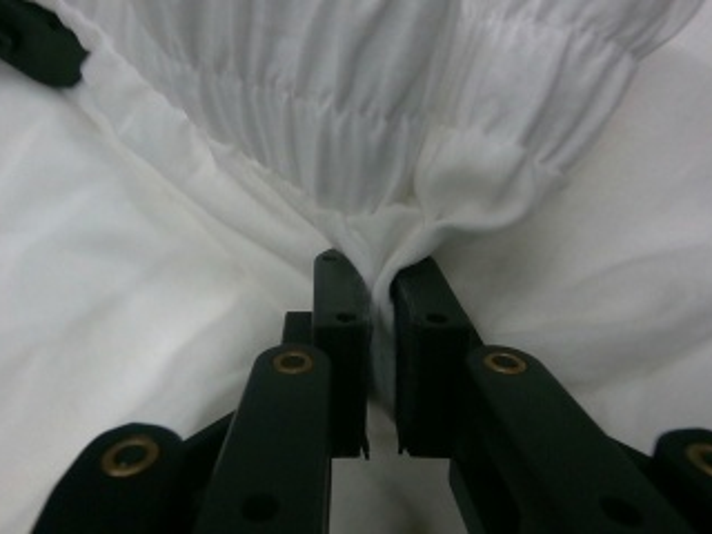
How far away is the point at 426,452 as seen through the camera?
8.1 cm

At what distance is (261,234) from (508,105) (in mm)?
62

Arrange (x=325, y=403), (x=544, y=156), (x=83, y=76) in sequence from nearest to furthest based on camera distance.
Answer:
(x=325, y=403) < (x=544, y=156) < (x=83, y=76)

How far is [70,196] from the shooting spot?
13.8 cm

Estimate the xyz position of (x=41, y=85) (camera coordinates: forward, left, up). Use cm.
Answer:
(15.8, 10.8, 6.3)

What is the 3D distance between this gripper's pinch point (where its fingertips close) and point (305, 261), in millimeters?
15

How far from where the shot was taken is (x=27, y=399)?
10.5cm

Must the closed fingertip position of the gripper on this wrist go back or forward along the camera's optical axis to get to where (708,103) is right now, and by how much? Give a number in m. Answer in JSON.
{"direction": "forward", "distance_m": 0.057}

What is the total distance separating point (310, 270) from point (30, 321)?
70 mm

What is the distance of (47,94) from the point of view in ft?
0.515

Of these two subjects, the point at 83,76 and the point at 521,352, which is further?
the point at 83,76

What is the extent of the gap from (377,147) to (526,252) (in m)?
0.056

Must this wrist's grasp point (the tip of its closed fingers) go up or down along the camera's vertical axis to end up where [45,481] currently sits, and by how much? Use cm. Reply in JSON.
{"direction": "down", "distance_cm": 3.9}

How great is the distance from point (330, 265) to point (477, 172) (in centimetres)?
3.4

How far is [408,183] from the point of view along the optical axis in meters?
0.106

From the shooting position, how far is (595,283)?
0.128 metres

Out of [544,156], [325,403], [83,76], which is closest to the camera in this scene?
[325,403]

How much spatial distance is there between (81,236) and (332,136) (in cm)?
8.0

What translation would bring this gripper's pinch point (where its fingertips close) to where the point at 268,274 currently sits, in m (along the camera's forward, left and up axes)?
(0.007, 0.023, 0.004)

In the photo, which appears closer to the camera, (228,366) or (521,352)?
(521,352)

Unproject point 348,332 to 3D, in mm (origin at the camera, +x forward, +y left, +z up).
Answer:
(78, 1, -11)

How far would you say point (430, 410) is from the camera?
79mm

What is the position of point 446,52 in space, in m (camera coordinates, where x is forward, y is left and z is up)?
(0.093, -0.017, 0.041)

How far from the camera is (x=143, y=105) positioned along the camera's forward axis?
0.140 meters

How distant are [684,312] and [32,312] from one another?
0.158m

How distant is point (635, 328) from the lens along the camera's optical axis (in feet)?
0.385

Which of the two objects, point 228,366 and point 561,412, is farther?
point 228,366
